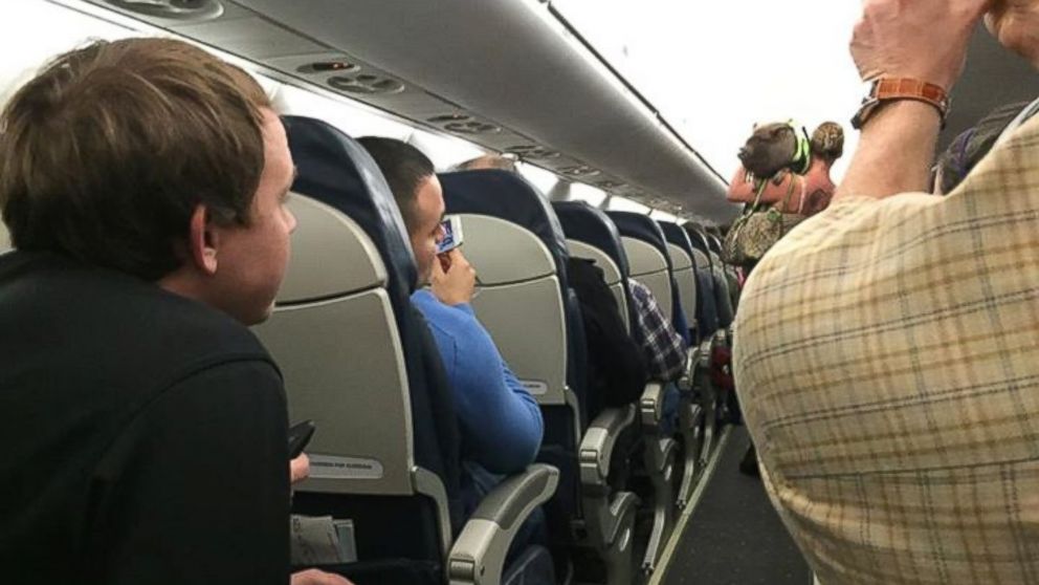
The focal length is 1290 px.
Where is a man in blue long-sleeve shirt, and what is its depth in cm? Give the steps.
Pixel: (459, 332)
Endpoints: (396, 141), (506, 474)
Span in the image = √((506 - 396)² + (474 - 141)²) = 351 px
Real span ≈ 63.1 cm
Distance from the camera = focal length · real span / span in the image = 1290 · 63.1 / 351 = 231.9 cm
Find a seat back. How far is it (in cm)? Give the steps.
Pixel: (362, 359)
Endpoints: (315, 120), (403, 557)
Span in the image = √((403 - 315)² + (557 - 120)²) = 446 px
Real span ≈ 66.6 cm
Distance from the camera = focal length · real span / span in the image = 1290 · 66.6 / 446 = 192.6 cm
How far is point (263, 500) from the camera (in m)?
1.352
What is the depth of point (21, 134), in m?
1.412
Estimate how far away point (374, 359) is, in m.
1.900
